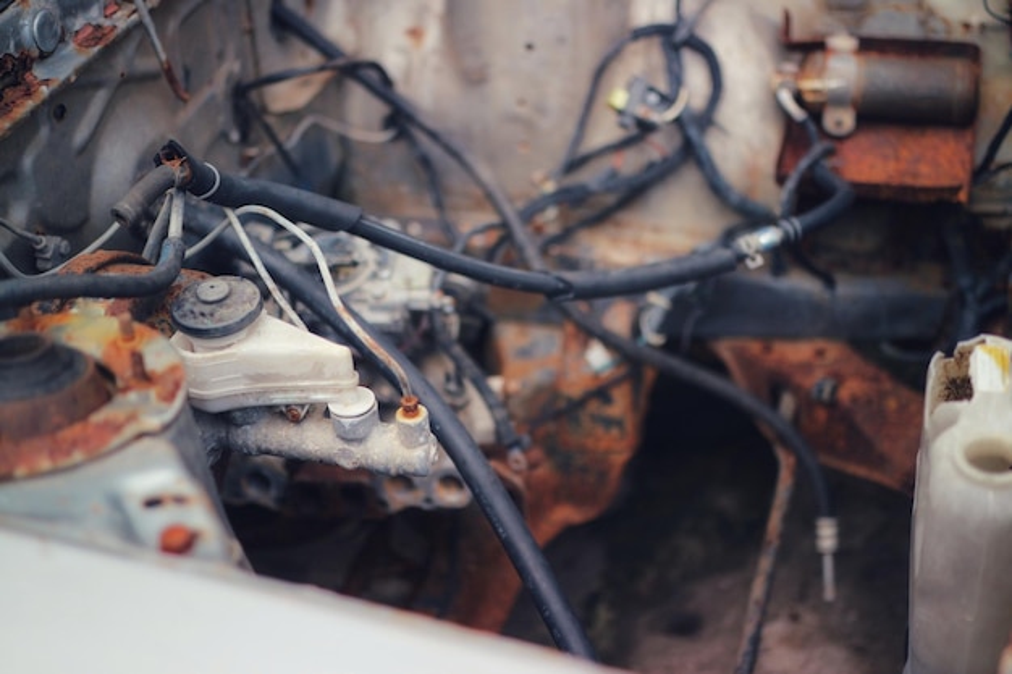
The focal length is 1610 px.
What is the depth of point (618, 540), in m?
1.470
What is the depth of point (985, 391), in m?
0.937
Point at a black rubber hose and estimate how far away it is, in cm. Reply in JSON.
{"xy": [440, 256], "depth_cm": 115.9}
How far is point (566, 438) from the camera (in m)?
1.400
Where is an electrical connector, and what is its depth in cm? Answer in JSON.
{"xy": [828, 553], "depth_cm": 134.0}
